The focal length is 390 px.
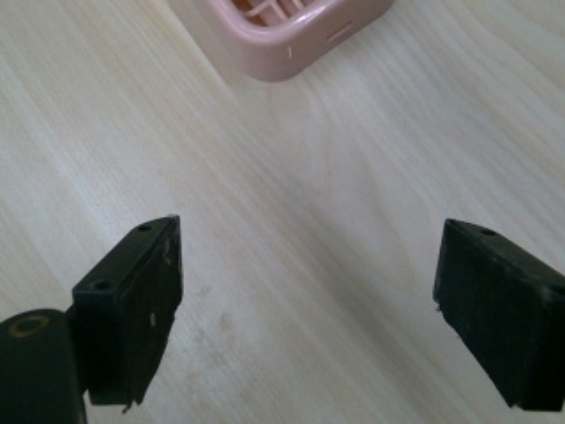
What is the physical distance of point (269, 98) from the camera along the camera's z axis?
181 mm

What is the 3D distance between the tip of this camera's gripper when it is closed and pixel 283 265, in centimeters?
6.6

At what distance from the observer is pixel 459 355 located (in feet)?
0.55

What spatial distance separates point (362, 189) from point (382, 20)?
80mm

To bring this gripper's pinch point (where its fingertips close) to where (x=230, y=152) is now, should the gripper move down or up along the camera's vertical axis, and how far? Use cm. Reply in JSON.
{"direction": "up", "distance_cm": 3.4}

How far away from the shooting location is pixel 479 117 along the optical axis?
174 millimetres

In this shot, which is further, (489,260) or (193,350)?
(193,350)

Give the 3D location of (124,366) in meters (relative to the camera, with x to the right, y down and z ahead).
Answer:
(-0.025, 0.025, 0.060)

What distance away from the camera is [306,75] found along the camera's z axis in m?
0.18

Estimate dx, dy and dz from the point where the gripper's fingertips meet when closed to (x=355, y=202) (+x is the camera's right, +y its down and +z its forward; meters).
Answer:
(0.028, -0.011, 0.063)

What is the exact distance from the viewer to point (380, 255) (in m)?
0.17

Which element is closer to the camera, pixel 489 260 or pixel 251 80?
pixel 489 260

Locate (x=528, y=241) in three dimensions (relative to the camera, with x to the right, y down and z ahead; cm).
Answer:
(10.7, 1.3, 16.9)

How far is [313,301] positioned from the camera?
17.4 centimetres

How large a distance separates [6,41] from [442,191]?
22.9cm

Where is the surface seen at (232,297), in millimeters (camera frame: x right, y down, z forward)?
(-23, 40, 177)

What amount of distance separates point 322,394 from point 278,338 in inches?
1.24

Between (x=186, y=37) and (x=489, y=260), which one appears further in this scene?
(x=186, y=37)

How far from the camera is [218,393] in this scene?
175 mm

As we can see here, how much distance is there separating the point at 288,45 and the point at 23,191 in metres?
0.15

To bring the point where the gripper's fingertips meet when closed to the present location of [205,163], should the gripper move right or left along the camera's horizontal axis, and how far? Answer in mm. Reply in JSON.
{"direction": "left", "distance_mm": 42}

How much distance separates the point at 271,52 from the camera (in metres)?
0.15

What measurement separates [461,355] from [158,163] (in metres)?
0.16

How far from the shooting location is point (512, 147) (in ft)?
0.56

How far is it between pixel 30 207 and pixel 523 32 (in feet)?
0.81
